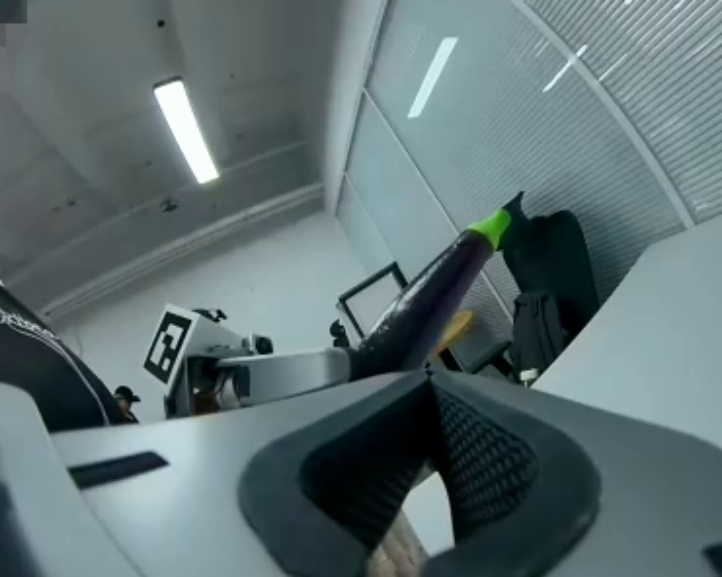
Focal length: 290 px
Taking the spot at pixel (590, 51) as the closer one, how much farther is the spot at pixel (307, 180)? 13.4 feet
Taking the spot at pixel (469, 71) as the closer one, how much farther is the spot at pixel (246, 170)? 9.3 feet
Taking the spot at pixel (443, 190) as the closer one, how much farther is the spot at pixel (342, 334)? 6.4 feet
